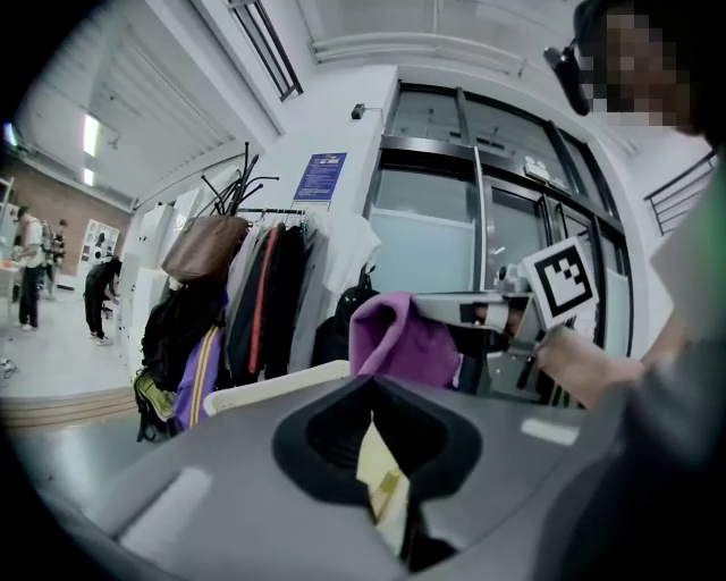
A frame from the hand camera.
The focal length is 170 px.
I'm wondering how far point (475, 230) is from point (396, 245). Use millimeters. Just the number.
659
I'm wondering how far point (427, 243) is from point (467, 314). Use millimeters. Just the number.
1237
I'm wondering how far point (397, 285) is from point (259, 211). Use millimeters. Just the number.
1060
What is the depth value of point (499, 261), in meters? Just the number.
1.138
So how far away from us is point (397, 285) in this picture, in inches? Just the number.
49.8
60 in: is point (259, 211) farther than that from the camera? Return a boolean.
False
